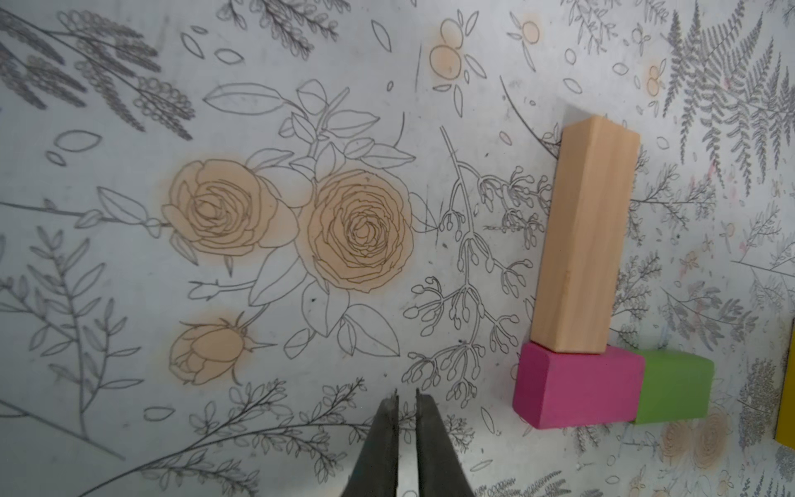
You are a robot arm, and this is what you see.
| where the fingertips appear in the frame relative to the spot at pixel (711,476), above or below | Above. |
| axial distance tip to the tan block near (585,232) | 3.8cm. |
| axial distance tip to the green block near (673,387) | 3.2cm. |
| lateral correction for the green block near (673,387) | Right. |
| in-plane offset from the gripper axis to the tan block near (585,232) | Right: 7.2cm; up: 4.4cm. |
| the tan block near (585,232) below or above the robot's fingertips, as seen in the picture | Above. |
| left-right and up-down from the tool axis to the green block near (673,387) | Right: 13.6cm; down: 3.2cm. |
